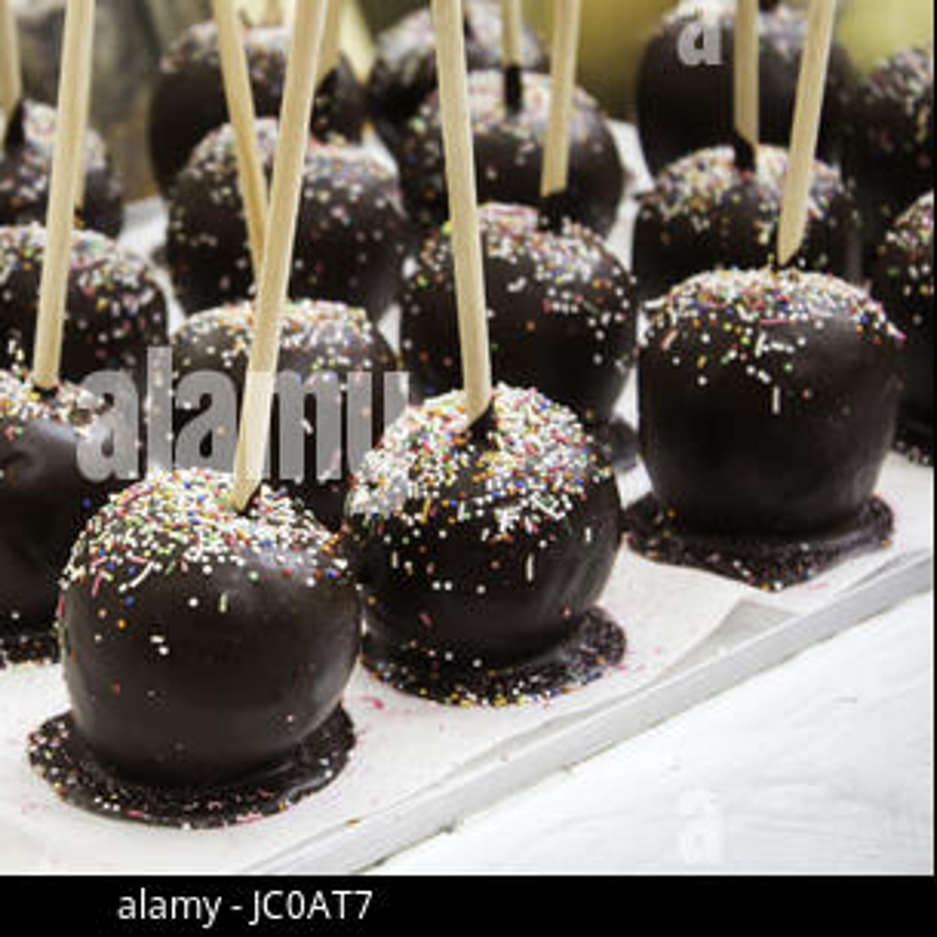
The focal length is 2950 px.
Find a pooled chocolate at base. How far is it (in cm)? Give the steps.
Position in the image: (188, 800)
Endpoints: (35, 772), (345, 766)
Size in the image = √((345 − 35)² + (772 − 766)²) = 310 px
Real size ≈ 8.1 cm
Distance from the camera = focal length × real size / size in the image = 2950 × 8.1 / 310 = 77.1 cm
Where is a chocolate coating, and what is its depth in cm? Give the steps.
Position in the image: (204, 631)
Endpoints: (158, 784), (265, 486)
Size in the image = √((265 − 158)² + (784 − 486)²) = 317 px
Real size ≈ 7.9 cm
Distance from the camera = focal length × real size / size in the image = 2950 × 7.9 / 317 = 73.5 cm
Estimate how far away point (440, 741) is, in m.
0.795
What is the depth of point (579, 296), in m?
0.916
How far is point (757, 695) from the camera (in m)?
0.817
